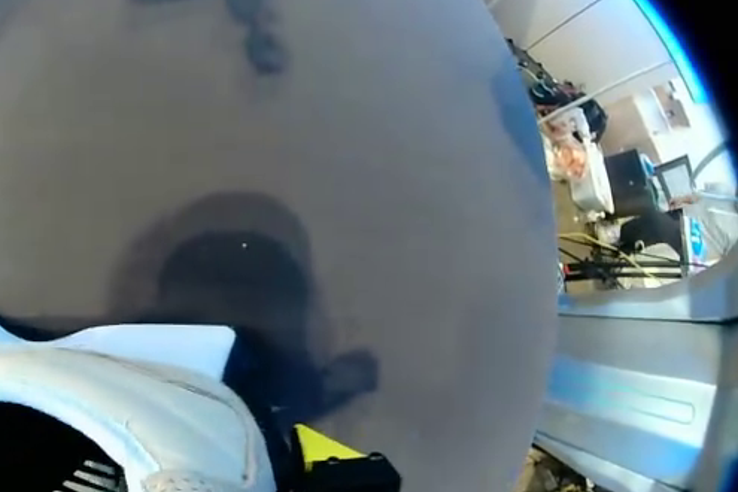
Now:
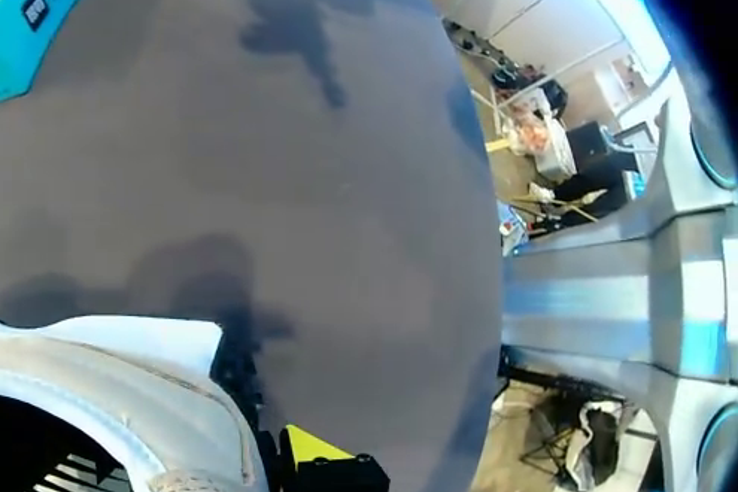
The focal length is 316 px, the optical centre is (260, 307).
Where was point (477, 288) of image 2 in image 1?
[501, 428]
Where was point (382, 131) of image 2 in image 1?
[358, 117]
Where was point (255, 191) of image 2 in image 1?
[60, 255]
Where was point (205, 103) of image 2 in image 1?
[34, 98]
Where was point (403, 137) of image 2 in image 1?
[404, 132]
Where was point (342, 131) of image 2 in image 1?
[262, 116]
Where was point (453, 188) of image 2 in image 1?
[496, 241]
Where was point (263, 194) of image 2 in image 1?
[71, 261]
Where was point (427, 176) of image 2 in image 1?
[447, 215]
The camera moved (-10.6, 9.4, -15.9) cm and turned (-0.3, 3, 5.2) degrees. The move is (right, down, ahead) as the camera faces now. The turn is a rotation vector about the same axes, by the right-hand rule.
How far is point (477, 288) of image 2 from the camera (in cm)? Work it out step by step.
Same point in image 1: (501, 428)
Lens distortion: too large to triangulate
Depth ≈ 33.3 cm
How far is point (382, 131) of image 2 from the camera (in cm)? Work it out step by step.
Same point in image 1: (358, 117)
Lens distortion: too large to triangulate
Depth ≈ 31.0 cm
